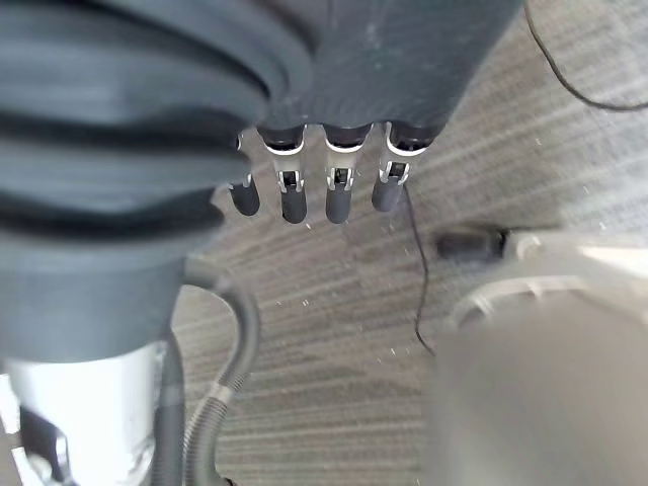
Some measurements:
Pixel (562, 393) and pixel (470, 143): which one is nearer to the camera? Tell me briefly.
Should be pixel (562, 393).
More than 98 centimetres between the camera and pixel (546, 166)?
No
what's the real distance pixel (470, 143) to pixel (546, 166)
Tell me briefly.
That's roughly 11.6 centimetres.
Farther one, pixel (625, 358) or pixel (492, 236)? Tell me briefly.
Pixel (492, 236), it's more distant.
